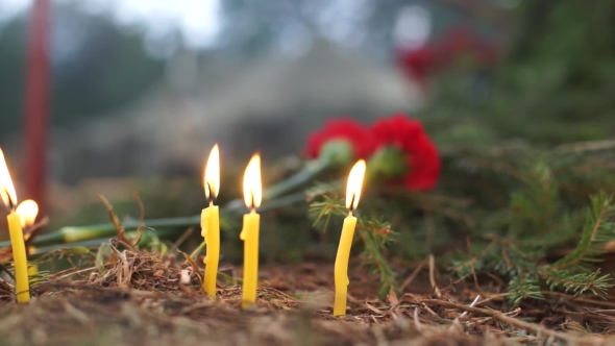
<question>Distance from camera: which is greater, the small twig @ (472, 266) or the lit candle @ (346, 239)?</question>
<answer>Between the small twig @ (472, 266) and the lit candle @ (346, 239), the more distant from the lens is the small twig.</answer>
<question>what is distance of the evergreen sprig @ (366, 236) to the camera</question>
<answer>The camera is separated from the evergreen sprig @ (366, 236) by 405 millimeters.</answer>
<question>The flower stem @ (148, 223) vs the red carnation @ (411, 149), which is nearer the lens?</question>
<answer>Out of the flower stem @ (148, 223) and the red carnation @ (411, 149), closest to the camera is the flower stem.</answer>
<question>Find the distance between the green stem @ (288, 182) and the camera.</question>
<answer>The green stem @ (288, 182) sits 588 millimeters from the camera.</answer>
<question>please estimate depth for the surface at (592, 165)</question>
<answer>Looking through the camera, the surface at (592, 165) is about 515 millimeters away.</answer>
<question>How much distance separates the camera from the surface at (290, 254)?</question>
<answer>The range from the camera to the surface at (290, 254) is 537 millimeters.</answer>
